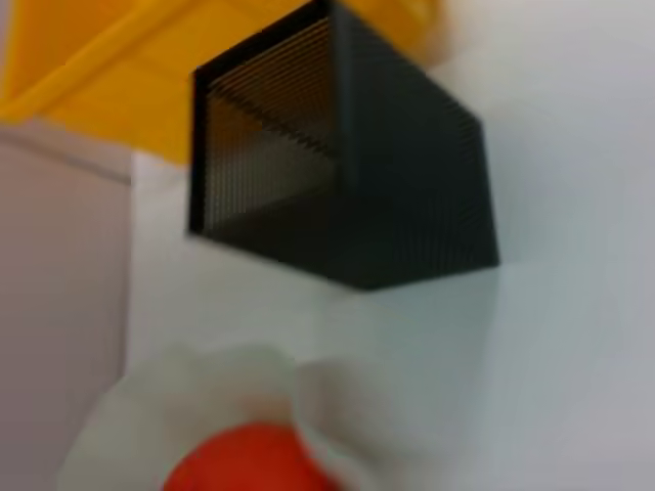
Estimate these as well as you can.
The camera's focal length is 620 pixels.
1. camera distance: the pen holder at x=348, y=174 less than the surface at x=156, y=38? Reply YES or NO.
YES
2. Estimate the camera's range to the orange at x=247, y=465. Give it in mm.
260 mm or so.
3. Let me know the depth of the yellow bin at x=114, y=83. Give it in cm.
About 30.3 cm.
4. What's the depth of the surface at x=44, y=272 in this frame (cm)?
I'd say 39.5 cm.
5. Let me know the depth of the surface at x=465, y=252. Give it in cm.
Estimated at 23.9 cm.
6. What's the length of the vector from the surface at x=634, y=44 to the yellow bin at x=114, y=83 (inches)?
Looks like 9.0 in.
